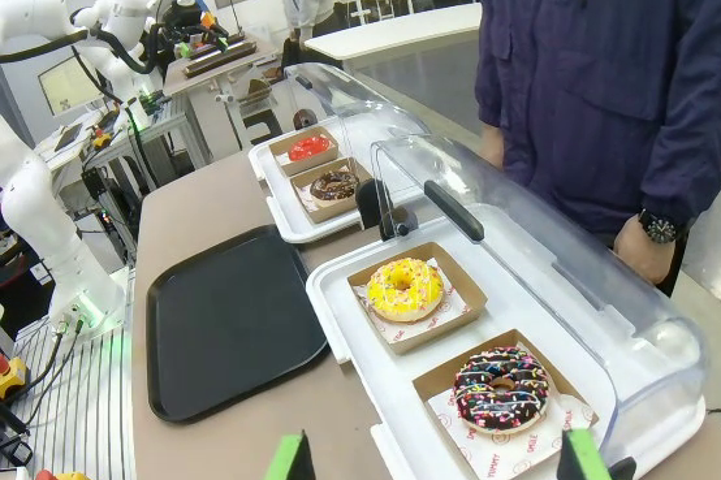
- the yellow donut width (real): 91 millimetres.
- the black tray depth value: 680 millimetres.
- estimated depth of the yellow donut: 590 millimetres.
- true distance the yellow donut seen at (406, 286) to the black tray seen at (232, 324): 282 millimetres.
